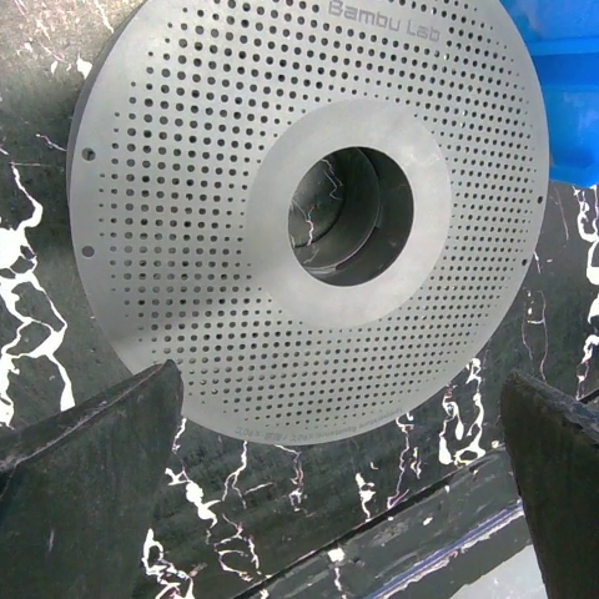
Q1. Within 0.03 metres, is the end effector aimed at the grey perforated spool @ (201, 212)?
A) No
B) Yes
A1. A

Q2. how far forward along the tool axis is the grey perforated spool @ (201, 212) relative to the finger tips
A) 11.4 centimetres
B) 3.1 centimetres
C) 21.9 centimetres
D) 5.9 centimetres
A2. D

